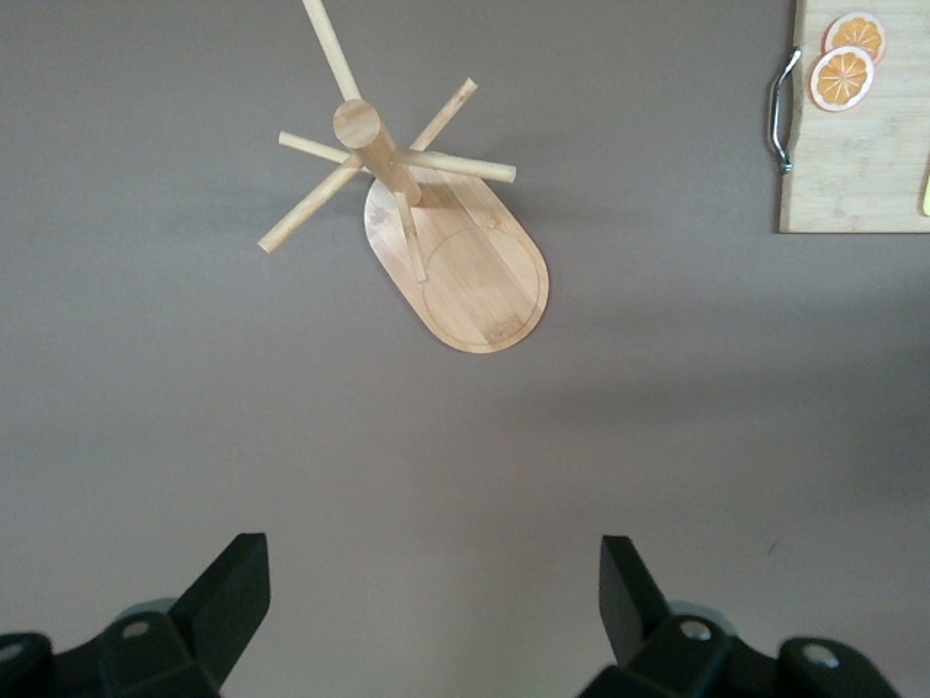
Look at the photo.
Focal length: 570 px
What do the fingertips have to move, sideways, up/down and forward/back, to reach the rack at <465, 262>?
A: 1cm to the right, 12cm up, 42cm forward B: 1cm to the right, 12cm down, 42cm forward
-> A
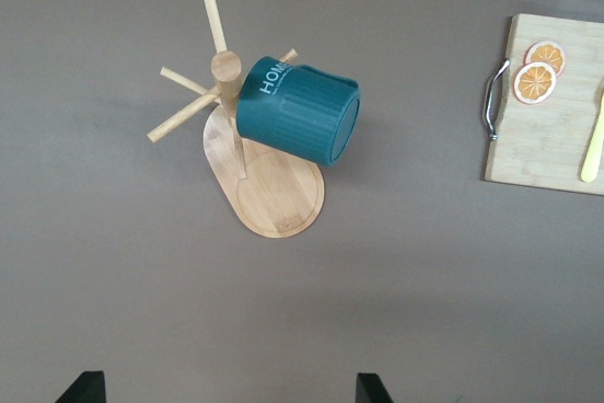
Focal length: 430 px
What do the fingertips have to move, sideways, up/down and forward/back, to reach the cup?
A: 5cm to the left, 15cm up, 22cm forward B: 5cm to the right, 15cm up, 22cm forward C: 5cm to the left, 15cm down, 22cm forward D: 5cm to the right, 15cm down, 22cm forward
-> B
